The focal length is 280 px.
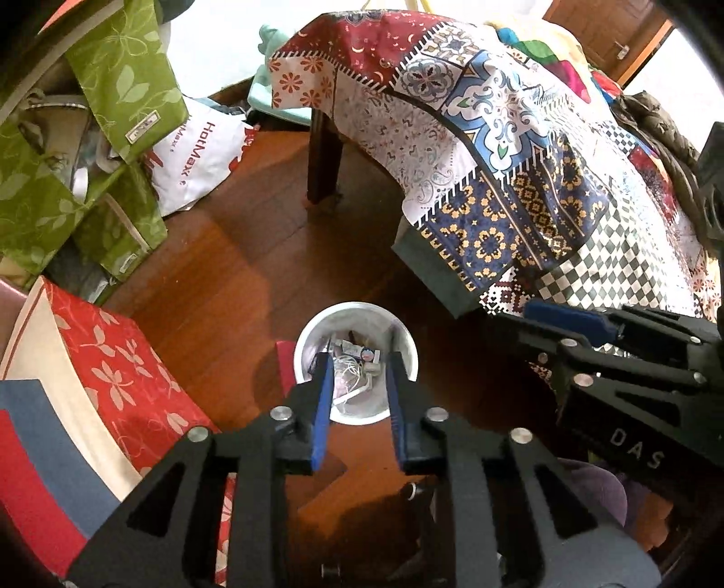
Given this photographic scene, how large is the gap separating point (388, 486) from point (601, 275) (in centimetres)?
57.7

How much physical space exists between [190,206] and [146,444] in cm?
59.2

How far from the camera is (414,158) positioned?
11.79 inches

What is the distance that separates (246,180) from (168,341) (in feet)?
1.511

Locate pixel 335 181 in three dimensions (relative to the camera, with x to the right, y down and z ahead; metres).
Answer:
(-0.065, -0.262, 0.629)

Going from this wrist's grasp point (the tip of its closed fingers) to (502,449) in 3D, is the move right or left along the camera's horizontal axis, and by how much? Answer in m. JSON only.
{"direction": "right", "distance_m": 0.040}

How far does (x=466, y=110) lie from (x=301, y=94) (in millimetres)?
282

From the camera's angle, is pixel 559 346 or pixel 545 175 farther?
pixel 545 175

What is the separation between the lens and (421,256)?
61.0 cm

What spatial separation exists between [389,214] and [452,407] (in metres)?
0.511

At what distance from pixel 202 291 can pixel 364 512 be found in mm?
627

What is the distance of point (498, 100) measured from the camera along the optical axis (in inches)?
8.25

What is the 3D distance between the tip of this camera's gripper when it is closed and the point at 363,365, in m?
0.428

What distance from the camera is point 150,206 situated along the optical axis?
0.483m

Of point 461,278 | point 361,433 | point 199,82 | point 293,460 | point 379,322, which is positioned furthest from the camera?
point 199,82

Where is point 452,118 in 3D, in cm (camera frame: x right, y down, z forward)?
(9.5, -18.0, 23.9)

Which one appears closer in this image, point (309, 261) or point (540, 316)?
point (540, 316)

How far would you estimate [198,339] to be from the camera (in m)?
0.529

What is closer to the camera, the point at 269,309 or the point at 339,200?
the point at 269,309

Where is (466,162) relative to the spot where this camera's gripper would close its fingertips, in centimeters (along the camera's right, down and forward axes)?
(10.5, -16.4, 11.3)

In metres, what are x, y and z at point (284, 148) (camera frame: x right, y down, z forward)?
(-0.230, -0.422, 0.723)

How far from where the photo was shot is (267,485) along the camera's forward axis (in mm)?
50

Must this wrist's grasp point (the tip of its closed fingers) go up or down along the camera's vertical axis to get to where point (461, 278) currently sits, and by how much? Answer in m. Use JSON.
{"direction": "up", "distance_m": 0.049}

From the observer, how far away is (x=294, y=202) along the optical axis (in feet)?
2.209

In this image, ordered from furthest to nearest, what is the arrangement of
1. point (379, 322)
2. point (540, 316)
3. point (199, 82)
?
point (199, 82), point (379, 322), point (540, 316)

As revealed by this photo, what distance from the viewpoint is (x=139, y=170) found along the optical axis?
42.0cm

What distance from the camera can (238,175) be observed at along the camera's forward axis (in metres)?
0.668
